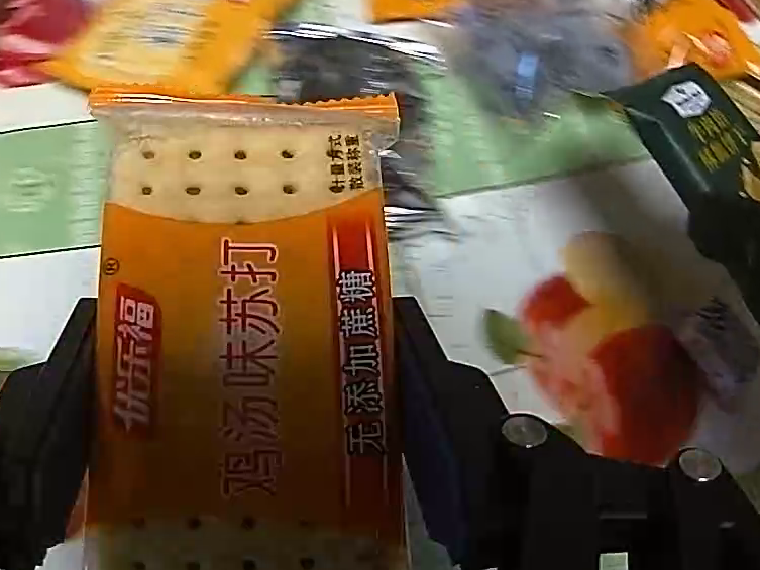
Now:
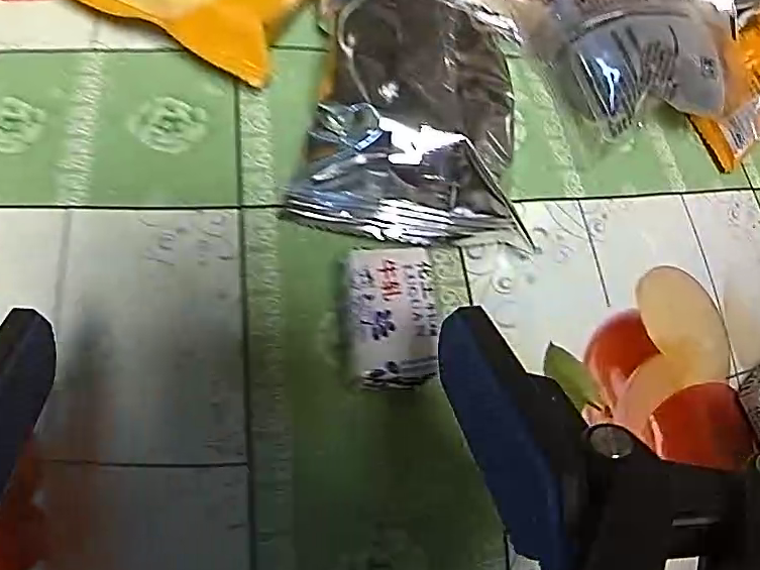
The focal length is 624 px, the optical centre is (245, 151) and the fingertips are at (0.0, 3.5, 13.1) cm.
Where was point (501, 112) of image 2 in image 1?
[419, 126]
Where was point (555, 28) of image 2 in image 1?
[469, 46]
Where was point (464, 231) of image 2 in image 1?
[400, 225]
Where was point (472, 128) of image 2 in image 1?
[394, 143]
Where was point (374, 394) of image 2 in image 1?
[338, 372]
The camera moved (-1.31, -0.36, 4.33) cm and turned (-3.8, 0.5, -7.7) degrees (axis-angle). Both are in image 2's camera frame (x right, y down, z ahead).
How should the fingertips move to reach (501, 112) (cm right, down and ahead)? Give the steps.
Match in image 1: (419, 126)
Lens distortion: too large to triangulate
Depth ≈ 16.7 cm
Right of the camera ≈ 7.3 cm
Down from the camera ≈ -1.1 cm
Offset = (right, down, depth) − fingertips = (7.3, -1.1, 16.7) − (0.0, 3.5, 13.1) = (7.3, -4.6, 3.6) cm
Between the fingers? no
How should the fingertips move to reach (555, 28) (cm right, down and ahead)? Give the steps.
Match in image 1: (469, 46)
Lens distortion: too large to triangulate
Depth ≈ 19.3 cm
Right of the camera ≈ 10.7 cm
Down from the camera ≈ -4.2 cm
Offset = (right, down, depth) − fingertips = (10.7, -4.2, 19.3) − (0.0, 3.5, 13.1) = (10.7, -7.7, 6.2) cm
Between the fingers? no
